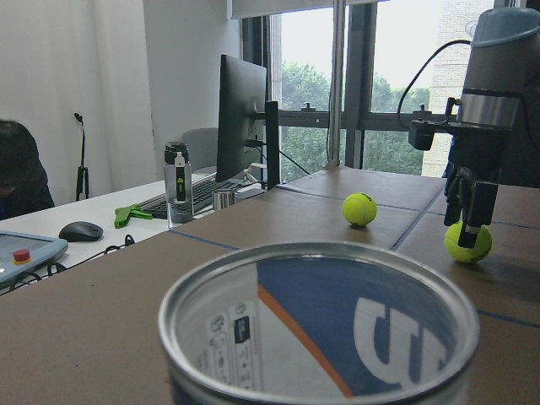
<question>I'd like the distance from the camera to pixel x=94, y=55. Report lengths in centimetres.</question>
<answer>231.7 centimetres</answer>
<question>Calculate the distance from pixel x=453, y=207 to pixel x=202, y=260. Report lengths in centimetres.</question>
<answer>39.9 centimetres</answer>
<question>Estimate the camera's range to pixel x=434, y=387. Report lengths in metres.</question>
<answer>0.161 metres</answer>
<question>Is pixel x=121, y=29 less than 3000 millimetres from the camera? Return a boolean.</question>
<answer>true</answer>
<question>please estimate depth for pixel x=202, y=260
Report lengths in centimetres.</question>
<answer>63.2 centimetres</answer>
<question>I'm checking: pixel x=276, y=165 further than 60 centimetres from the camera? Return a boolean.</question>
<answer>true</answer>
